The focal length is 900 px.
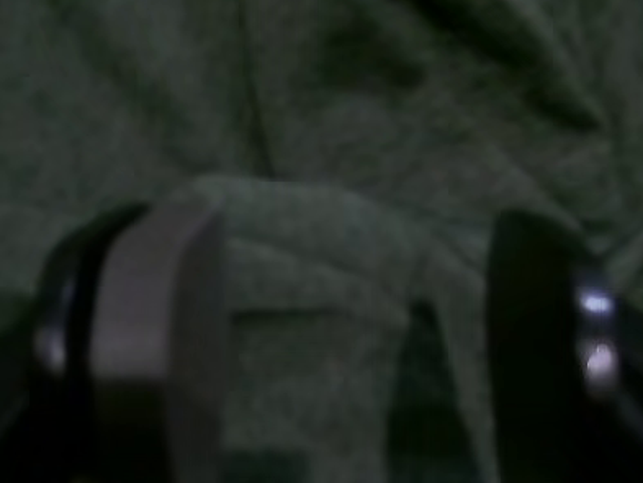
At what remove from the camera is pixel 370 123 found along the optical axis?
18.0cm

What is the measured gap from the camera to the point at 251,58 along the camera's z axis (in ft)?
0.59

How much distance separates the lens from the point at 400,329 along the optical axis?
0.18 metres

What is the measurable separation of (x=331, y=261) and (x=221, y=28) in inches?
1.97

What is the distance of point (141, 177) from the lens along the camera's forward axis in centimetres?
18.1

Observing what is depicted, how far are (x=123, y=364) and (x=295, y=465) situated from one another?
0.10 m

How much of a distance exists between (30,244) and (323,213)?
0.06 meters

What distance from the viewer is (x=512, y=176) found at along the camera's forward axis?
7.15 inches

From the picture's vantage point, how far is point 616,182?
182mm

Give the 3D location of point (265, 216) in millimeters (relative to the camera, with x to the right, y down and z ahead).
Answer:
(-10, -4, 172)

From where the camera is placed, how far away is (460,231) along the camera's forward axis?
18.0 centimetres

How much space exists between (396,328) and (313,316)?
0.055 feet

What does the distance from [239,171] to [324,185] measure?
0.056ft

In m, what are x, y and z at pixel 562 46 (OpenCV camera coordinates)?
(0.047, -0.037, 0.179)

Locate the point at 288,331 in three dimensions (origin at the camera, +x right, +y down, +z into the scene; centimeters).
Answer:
(-0.6, 1.8, 17.7)

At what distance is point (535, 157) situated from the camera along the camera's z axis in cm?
18.2

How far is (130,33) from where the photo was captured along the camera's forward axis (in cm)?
18.1
